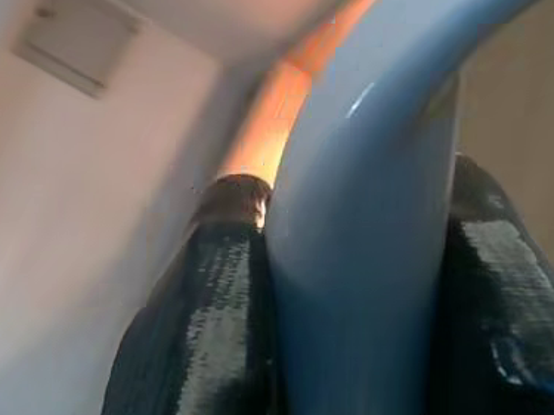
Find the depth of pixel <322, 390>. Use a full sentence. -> Along the camera's viewing axis, pixel <322, 390> is 7.3 cm out.
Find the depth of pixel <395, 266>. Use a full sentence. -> Along the camera's viewing axis, pixel <395, 266> is 6.6 cm out.
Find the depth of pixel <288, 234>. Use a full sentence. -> Along the camera's viewing axis, pixel <288, 234> is 6.7 cm out.
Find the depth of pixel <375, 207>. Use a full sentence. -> Along the camera's viewing axis, pixel <375, 207> is 6.3 cm out.
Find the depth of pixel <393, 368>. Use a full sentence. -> Along the camera's viewing axis, pixel <393, 368> is 7.2 cm out.
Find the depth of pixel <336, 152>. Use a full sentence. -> Along the camera's viewing axis, pixel <336, 152> is 6.3 cm out.
